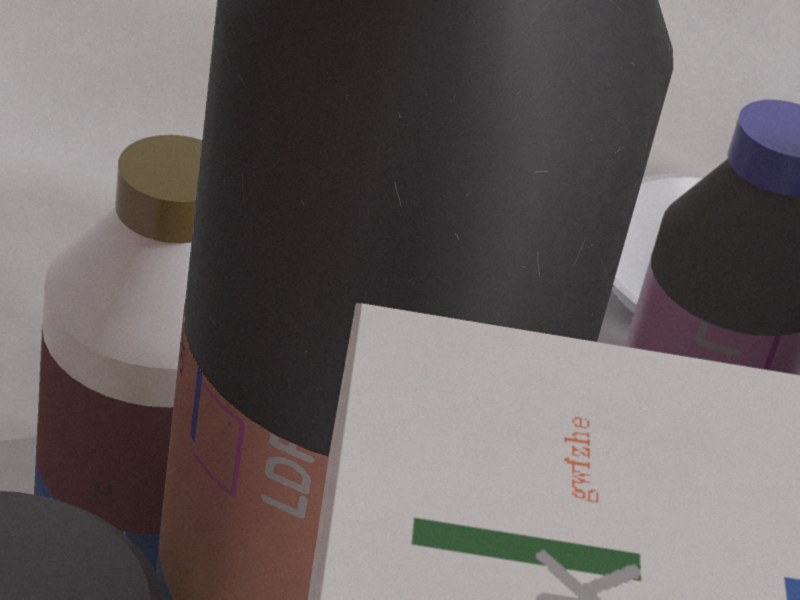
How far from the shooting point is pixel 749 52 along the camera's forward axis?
859mm

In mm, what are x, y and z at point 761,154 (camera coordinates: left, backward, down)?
(-102, -536, -41)

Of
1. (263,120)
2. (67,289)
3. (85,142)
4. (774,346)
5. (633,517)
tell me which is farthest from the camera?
(85,142)

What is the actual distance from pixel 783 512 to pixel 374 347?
0.054 m

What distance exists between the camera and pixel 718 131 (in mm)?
800

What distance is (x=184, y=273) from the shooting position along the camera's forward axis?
0.485 meters

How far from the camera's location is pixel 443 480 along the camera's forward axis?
22.0 cm

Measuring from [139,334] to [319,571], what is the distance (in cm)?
28.5

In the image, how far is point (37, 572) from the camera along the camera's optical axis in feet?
1.314

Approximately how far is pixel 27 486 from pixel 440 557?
1.258ft

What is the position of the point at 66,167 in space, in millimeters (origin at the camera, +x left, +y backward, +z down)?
(124, -708, -49)

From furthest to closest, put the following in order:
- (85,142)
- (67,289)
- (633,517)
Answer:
(85,142), (67,289), (633,517)

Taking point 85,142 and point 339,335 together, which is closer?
point 339,335

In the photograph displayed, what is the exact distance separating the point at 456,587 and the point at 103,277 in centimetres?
29.6

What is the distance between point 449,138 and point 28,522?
0.471ft

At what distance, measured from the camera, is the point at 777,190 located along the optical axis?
54.0cm

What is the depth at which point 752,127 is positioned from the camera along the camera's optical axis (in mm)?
541

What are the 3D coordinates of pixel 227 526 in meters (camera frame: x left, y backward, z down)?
(0.036, -0.401, 0.048)

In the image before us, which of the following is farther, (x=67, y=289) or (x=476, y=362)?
(x=67, y=289)

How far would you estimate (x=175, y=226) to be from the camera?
479 mm

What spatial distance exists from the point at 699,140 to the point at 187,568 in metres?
0.428

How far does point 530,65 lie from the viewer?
1.079 feet
